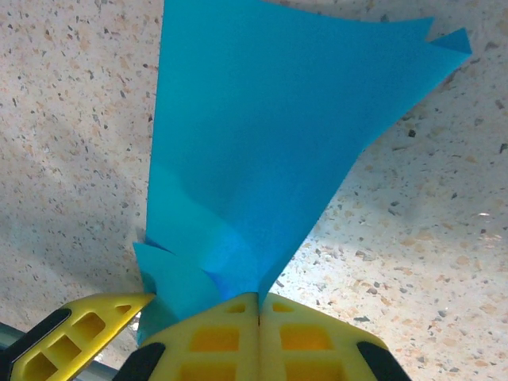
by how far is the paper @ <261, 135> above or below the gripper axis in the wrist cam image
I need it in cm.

4.4 up

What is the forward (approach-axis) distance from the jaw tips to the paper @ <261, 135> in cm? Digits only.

3.4

